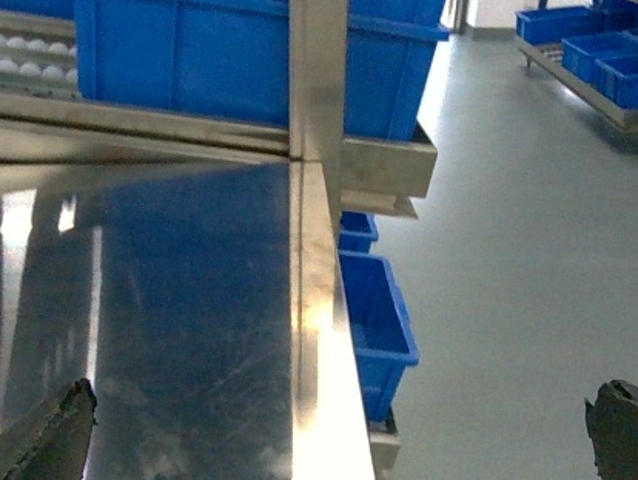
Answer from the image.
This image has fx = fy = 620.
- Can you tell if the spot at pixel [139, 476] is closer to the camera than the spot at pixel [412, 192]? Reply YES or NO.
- YES
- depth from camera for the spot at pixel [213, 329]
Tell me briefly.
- About 18 inches.
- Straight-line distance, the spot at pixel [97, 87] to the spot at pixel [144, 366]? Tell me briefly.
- I'd say 20 inches.
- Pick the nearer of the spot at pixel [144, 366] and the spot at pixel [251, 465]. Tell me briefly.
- The spot at pixel [251, 465], I think.
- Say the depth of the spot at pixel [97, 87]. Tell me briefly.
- 32 inches or so.
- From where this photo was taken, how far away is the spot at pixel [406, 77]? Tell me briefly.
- I'd say 32 inches.
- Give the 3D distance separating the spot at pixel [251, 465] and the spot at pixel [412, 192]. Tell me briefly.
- Close to 22 inches.
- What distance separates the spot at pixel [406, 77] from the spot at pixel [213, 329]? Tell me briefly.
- Just about 19 inches.
